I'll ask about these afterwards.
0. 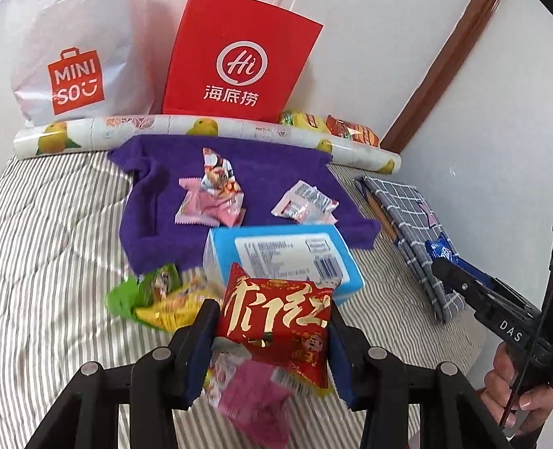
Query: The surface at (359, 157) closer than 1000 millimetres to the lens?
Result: Yes
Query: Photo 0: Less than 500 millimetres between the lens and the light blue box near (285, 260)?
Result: Yes
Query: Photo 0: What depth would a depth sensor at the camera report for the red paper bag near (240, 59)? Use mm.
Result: 342
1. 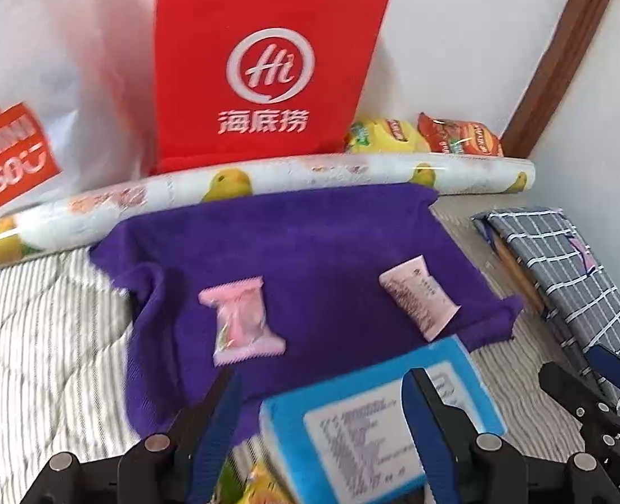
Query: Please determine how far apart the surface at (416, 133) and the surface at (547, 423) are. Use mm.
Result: 446
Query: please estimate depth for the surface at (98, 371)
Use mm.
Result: 228
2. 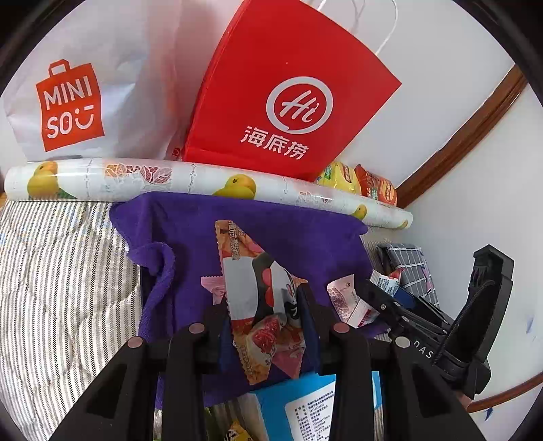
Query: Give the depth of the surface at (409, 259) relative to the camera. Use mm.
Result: 421
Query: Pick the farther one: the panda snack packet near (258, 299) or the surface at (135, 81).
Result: surface at (135, 81)
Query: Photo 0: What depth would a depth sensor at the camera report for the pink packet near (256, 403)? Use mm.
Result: 142
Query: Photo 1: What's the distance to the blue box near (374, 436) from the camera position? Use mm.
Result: 180
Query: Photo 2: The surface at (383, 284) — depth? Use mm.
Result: 176
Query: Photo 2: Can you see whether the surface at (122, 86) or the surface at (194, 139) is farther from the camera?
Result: surface at (194, 139)
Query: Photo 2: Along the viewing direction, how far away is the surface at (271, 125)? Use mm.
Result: 234
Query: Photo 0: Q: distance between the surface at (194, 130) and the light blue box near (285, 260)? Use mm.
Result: 257
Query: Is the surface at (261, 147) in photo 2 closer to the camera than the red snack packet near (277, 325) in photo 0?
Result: No
